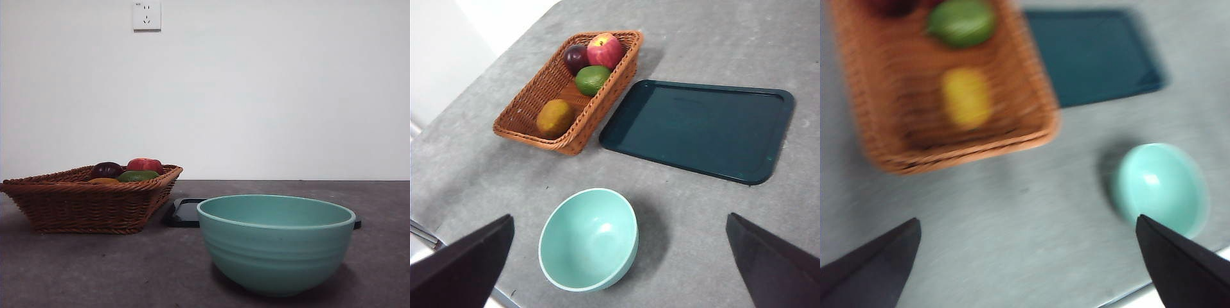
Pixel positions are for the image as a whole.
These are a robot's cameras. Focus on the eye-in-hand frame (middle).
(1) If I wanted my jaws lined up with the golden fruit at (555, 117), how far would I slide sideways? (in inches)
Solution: 4.4 in to the left, roughly.
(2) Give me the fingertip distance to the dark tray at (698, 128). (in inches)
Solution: Distance is 13.2 in.
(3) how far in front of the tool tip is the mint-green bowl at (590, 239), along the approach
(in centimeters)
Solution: Looks like 20.6 cm.
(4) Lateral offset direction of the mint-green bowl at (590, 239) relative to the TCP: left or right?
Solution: Looks like left.
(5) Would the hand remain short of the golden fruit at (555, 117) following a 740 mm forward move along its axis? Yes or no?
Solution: no
